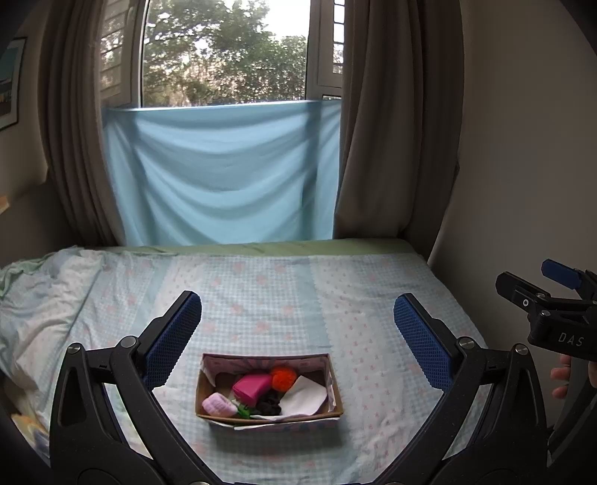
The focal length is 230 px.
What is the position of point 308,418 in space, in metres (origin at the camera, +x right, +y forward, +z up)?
(0.021, 0.352, -0.386)

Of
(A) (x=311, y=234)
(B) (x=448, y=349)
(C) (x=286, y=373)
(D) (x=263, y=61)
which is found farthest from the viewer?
(A) (x=311, y=234)

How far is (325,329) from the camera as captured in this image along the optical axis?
26.04 inches

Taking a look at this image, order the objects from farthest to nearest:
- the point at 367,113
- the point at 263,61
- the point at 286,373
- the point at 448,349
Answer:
the point at 263,61 → the point at 367,113 → the point at 286,373 → the point at 448,349

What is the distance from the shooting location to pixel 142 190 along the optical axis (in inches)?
40.12

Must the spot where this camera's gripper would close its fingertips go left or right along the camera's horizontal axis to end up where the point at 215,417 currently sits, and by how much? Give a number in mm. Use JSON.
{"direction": "left", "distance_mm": 171}

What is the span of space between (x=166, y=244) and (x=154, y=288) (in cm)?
51.4

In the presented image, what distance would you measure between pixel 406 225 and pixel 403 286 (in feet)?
1.179

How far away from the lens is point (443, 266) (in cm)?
98.4

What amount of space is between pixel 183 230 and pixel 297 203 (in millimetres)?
643

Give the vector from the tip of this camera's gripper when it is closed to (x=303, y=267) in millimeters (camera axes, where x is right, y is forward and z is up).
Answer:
(20, 777, -116)

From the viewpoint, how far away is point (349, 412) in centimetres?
42.5

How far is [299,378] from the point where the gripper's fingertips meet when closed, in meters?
0.470

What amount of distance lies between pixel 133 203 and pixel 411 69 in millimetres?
1507

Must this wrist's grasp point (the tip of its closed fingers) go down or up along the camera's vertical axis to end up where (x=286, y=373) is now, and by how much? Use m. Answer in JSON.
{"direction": "down", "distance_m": 0.310}

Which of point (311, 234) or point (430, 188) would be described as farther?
point (311, 234)

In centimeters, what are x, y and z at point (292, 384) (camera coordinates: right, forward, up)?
(-1.4, 46.0, -37.3)

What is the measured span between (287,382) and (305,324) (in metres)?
0.234

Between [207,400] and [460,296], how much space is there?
106.3cm

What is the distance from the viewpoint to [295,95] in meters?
1.004

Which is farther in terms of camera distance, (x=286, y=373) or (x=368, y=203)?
(x=368, y=203)

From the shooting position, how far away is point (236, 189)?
109.3 cm

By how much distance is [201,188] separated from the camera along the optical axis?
1.058m

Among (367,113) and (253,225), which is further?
(253,225)

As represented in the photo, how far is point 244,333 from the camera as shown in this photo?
2.065ft

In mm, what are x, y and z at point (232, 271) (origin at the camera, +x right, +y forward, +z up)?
(-256, 855, -164)

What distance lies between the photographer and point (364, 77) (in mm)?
745
